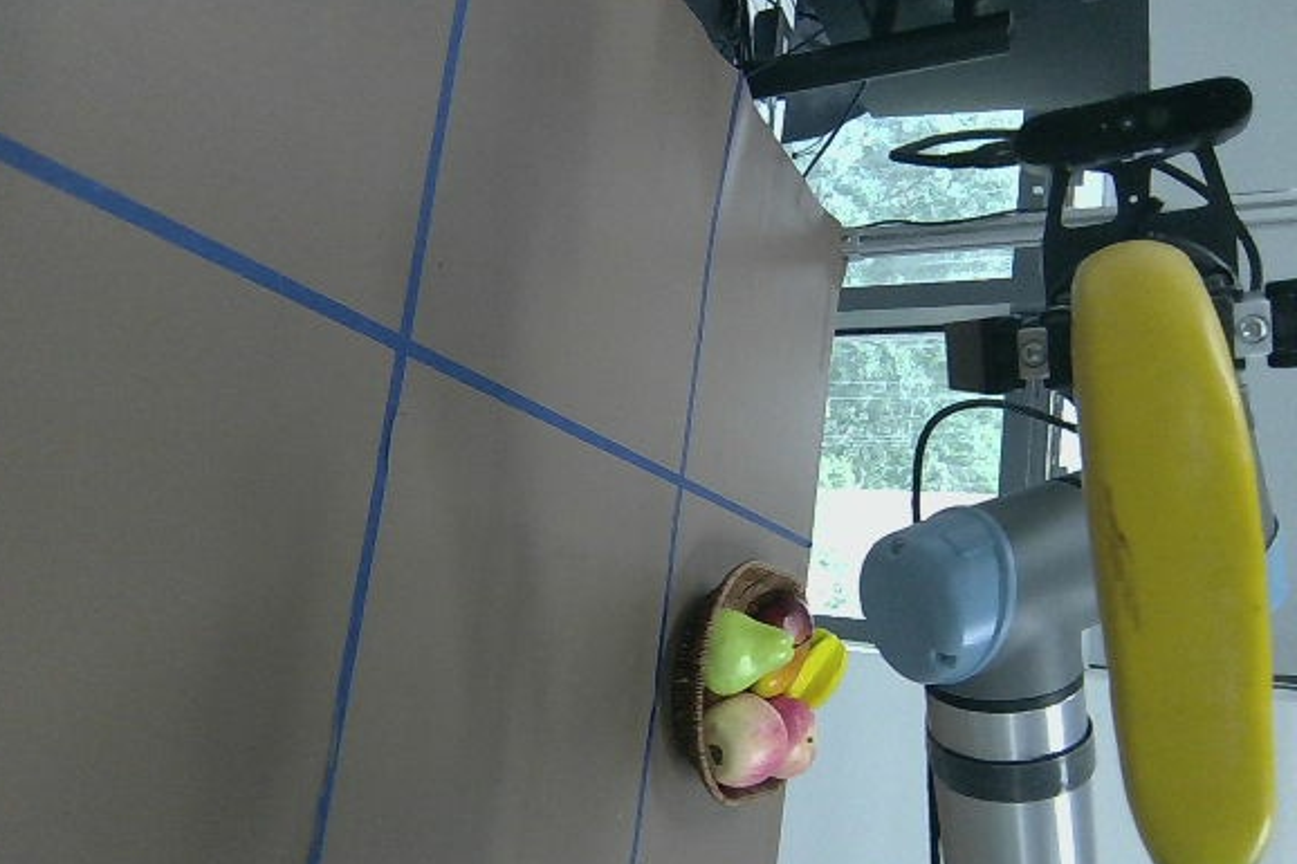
Comparing closeness to the camera, which of these claims is a mistake: the green pear is nearer or the banana is nearer?
=> The green pear is nearer.
Taking min over x of the image's centre point and the banana, which would be picked, the centre or the object?
=> The centre.
If you swept your gaze across the photo from one side edge to the other, which edge, left or right, should you start from to reach the banana as late as possible?
=> Left.
